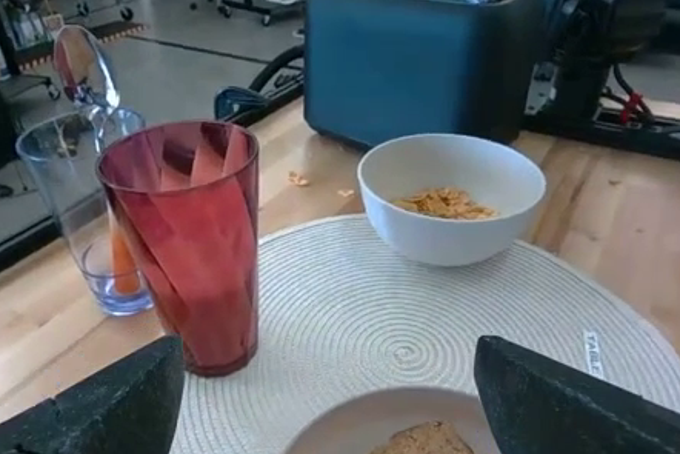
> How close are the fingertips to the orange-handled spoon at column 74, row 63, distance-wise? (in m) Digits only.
0.307
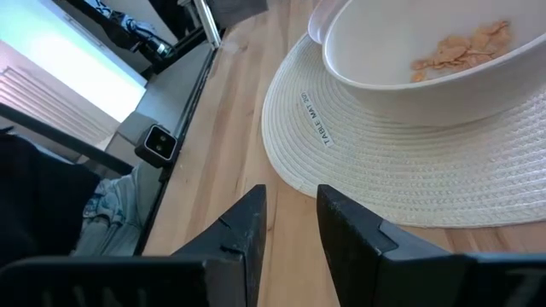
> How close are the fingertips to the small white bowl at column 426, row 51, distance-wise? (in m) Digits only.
0.202
